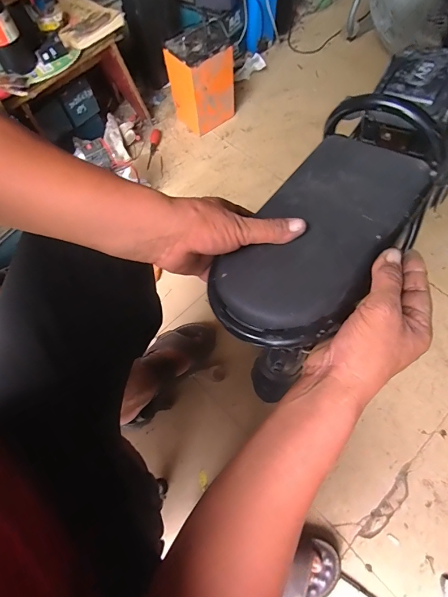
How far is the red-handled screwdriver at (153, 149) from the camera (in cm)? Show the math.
Opposite edges: (158, 129), (146, 169)
True span across the line of sight: about 13.9 cm
Span in pixels = sqrt((158 - 146)^2 + (169 - 129)^2) = 42 px
Focal length: about 330 px
Depth = focal length * true span / span in pixels = 330 * 13.9 / 42 = 109.2 cm
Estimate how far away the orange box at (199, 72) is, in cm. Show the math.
Opposite edges: (192, 28), (214, 129)
True span across the line of sight: about 32.5 cm
Span in pixels = sqrt((214 - 192)^2 + (129 - 28)^2) = 103 px
Depth = focal length * true span / span in pixels = 330 * 32.5 / 103 = 104.1 cm
